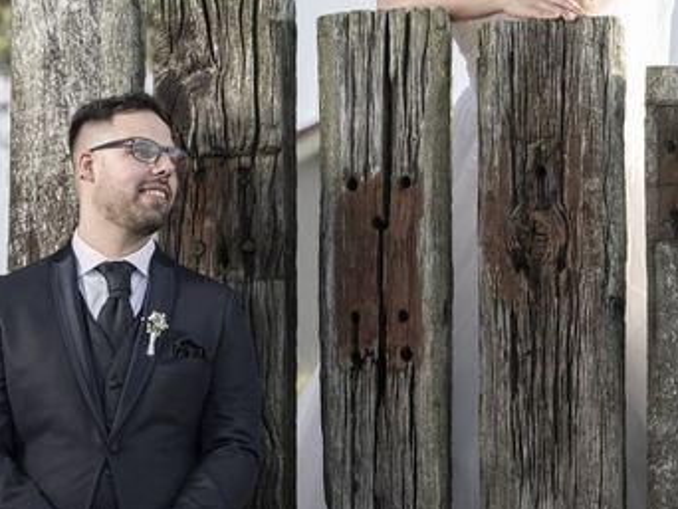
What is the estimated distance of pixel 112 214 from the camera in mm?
4302

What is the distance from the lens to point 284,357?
465cm

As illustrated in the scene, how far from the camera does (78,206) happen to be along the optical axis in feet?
15.4

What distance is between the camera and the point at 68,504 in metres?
4.17

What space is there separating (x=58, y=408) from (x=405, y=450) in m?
0.88

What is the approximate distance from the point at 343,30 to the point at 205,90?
1.25 feet

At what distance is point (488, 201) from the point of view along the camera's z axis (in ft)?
15.0

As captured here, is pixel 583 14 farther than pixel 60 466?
Yes

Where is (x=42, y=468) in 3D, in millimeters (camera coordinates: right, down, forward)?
(-665, 480, 4212)

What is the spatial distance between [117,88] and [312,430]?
1.34 meters

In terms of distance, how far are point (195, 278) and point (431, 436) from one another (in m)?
0.70

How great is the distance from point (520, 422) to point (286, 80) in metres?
1.03

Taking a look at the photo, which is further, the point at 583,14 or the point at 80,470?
the point at 583,14

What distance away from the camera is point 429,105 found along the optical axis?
4590 millimetres

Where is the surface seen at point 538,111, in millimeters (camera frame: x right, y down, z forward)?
(485, -347, 4551)

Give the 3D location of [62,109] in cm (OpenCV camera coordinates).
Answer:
(-70, -37, 471)

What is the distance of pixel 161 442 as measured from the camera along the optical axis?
4.23 meters

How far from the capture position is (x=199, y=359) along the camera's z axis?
4.29 meters

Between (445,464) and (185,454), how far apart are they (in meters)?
0.67

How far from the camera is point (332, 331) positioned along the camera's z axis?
4634 millimetres
